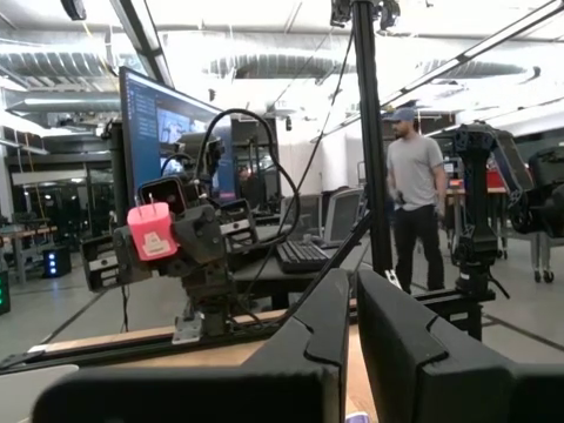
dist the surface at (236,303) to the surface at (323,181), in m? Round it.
The distance is about 4.14 m.
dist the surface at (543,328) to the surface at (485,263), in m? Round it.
The distance is about 2.19 m.
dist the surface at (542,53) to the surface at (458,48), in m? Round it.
The distance is about 1.17 m.
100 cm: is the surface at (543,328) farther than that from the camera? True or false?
true
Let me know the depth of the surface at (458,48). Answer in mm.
4331 mm or so.
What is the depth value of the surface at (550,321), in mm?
Approximately 2552 mm.
